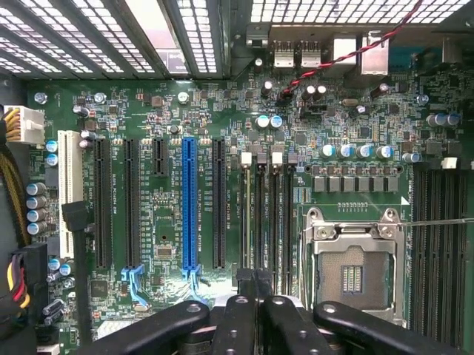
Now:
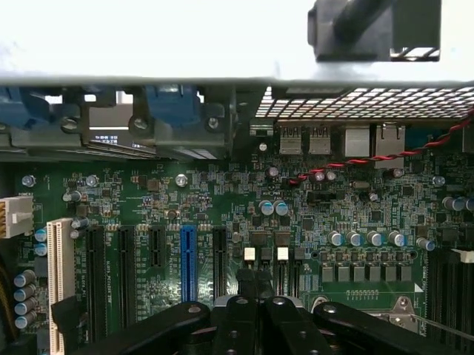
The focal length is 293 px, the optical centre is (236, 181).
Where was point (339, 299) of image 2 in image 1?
[330, 211]
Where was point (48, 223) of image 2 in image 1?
[59, 132]
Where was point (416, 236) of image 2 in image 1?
[402, 151]
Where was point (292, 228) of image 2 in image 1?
[286, 142]
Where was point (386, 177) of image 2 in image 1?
[373, 96]
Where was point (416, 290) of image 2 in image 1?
[403, 203]
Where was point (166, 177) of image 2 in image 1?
[169, 95]
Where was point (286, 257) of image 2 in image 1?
[280, 161]
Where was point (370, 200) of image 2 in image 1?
[359, 113]
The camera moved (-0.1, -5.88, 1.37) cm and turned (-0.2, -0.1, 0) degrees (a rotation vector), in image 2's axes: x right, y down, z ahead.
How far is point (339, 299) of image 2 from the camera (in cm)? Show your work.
Match in image 1: (330, 211)
Lens distortion: small
Without the rotation = (330, 211) rotated by (0.2, 0.1, 0) degrees = (331, 210)
Parallax in y = 210 - 299 = -89 px
Pixels from centre = 210 - 181 = 29 px
Depth = (focal length · move down - pixels from centre · move ahead) / parallax = (293 · (-5.88) - 29 · 1.37) / (-89) = (-1722.84 - 39.73) / (-89) = -1762.57 / (-89) = 19.8 cm
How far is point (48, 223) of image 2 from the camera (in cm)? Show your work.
Match in image 1: (59, 132)
Lens distortion: small
Without the rotation = (59, 132) rotated by (0.2, 0.1, 0) degrees = (60, 131)
Parallax in y = 131 - 223 = -92 px
Pixels from centre = 131 - 181 = -50 px
Depth = (focal length · move down - pixels from centre · move ahead) / parallax = (293 · (-5.88) - (-50) · 1.37) / (-92) = (-1722.84 - (-68.5)) / (-92) = -1654.34 / (-92) = 18.0 cm
